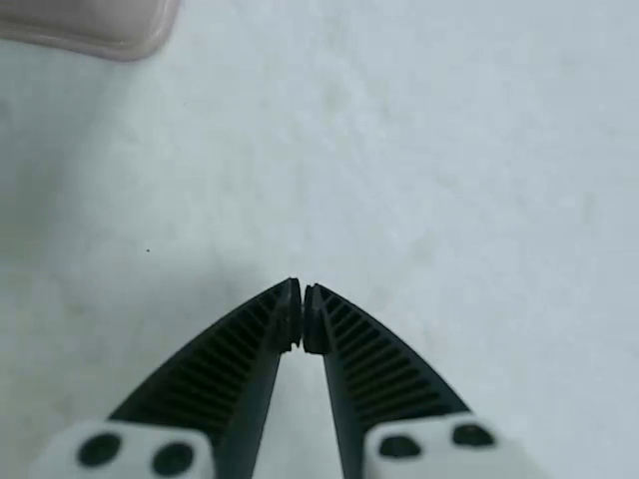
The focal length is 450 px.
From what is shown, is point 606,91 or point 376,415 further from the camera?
point 606,91

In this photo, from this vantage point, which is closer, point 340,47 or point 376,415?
point 376,415

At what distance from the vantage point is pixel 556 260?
6.44 inches

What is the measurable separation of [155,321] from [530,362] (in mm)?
136

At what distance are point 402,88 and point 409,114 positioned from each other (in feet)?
0.034

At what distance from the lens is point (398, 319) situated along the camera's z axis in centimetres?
16.4

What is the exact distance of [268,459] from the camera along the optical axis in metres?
0.163

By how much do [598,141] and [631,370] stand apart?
0.083 m

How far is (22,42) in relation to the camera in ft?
0.596

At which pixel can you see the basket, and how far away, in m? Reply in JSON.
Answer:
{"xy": [90, 25], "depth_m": 0.162}

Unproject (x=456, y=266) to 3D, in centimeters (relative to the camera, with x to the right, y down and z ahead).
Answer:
(5.2, 1.2, 16.5)

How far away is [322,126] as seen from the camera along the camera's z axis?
0.172 meters

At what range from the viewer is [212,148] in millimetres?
173

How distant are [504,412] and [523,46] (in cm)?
13.4

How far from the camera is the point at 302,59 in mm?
175

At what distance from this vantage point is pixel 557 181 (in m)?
0.166

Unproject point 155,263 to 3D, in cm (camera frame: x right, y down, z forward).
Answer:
(-5.9, 1.1, 17.0)
